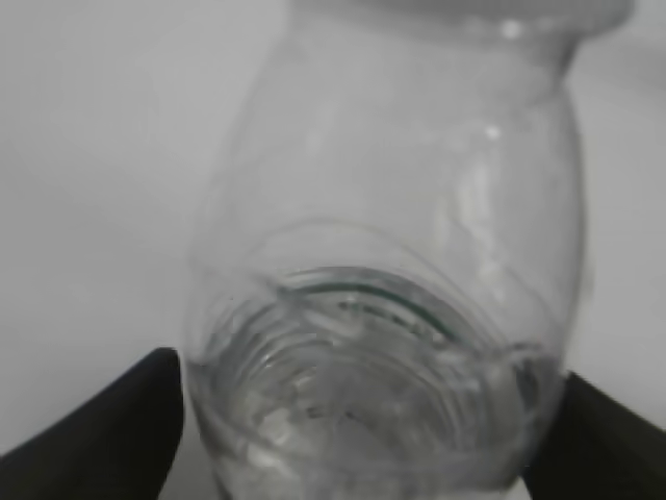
The point at (x=151, y=324) is at a depth of 8.3 inches.
The point at (x=599, y=50) is at a depth of 17.6 inches.
The point at (x=111, y=459) is at a depth of 3.4 inches.
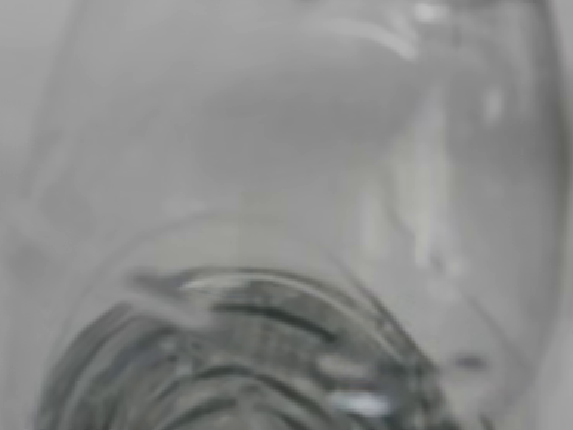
The point at (x=160, y=76) is at a depth of 14.2 inches.
The bottle at pixel (x=302, y=277) is at a depth of 10.2 inches.
The point at (x=232, y=22) is at a depth of 16.4 inches.
